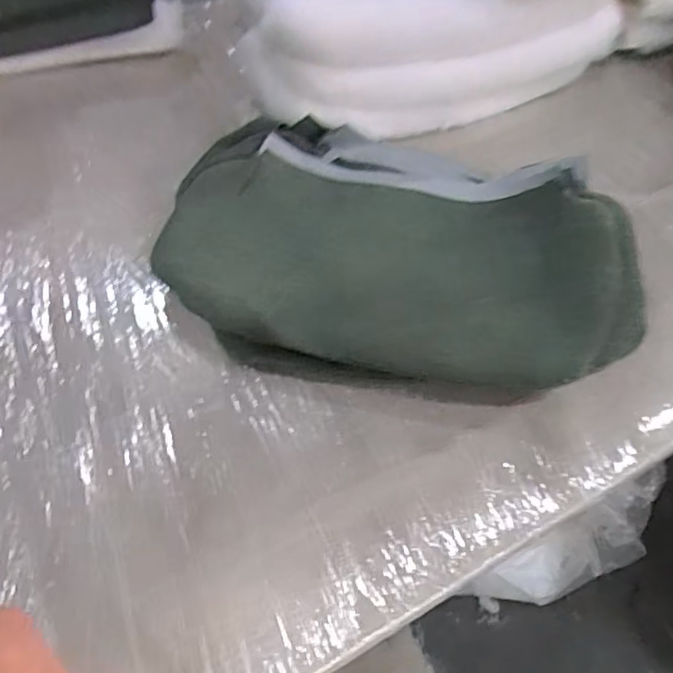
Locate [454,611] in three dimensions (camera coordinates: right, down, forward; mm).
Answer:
(225, 519, 1114)

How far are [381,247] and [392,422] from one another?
19.2 cm

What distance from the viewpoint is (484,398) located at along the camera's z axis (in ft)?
1.70

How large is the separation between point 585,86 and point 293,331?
0.58 metres

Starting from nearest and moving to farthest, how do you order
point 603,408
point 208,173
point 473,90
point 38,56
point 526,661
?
point 603,408 → point 208,173 → point 473,90 → point 38,56 → point 526,661

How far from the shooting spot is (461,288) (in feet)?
1.88

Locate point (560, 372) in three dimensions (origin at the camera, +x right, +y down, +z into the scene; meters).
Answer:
(0.200, 0.032, 0.510)

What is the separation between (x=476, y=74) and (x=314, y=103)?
0.21m

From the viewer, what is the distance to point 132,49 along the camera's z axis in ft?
2.89

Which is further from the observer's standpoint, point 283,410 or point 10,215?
point 10,215

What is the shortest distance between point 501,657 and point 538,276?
82.5 cm

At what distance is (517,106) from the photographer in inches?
30.97

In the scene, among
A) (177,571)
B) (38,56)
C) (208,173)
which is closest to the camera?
(177,571)

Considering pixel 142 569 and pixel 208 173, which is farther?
pixel 208 173

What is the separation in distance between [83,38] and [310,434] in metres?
0.69

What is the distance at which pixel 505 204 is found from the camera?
0.63m

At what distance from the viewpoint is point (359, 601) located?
44.9cm

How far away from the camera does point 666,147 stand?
0.78 m

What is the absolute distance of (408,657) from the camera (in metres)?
1.09

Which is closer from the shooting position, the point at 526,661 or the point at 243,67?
the point at 243,67

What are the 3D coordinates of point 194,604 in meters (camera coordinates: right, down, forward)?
(-0.102, 0.195, 0.445)

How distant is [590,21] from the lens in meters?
0.71
